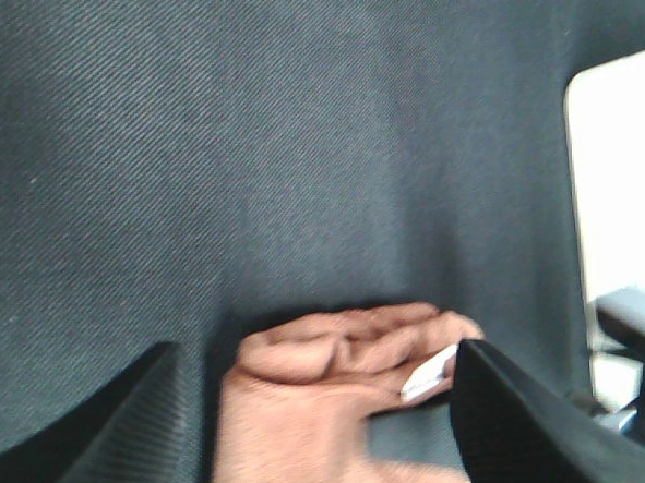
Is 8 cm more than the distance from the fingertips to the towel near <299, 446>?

No

